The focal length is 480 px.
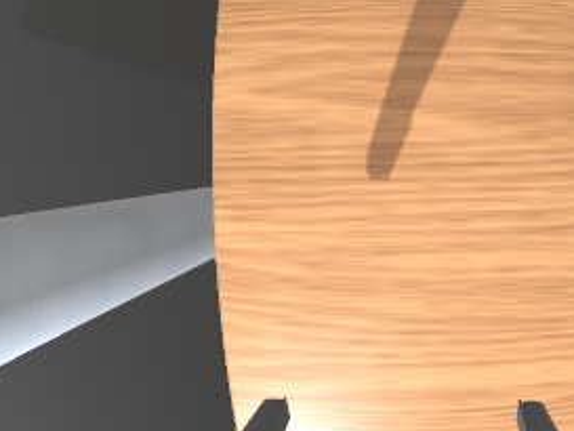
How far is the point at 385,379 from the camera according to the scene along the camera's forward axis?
0.186m

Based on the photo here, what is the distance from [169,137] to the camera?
28.27 inches

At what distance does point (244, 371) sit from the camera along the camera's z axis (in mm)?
202

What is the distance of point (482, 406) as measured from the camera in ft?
0.581

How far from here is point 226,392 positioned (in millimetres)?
907

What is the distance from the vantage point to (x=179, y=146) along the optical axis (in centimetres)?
75.3

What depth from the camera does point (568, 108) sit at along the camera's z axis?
155mm

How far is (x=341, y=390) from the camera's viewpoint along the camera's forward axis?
0.192m

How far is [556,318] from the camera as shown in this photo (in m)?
0.165
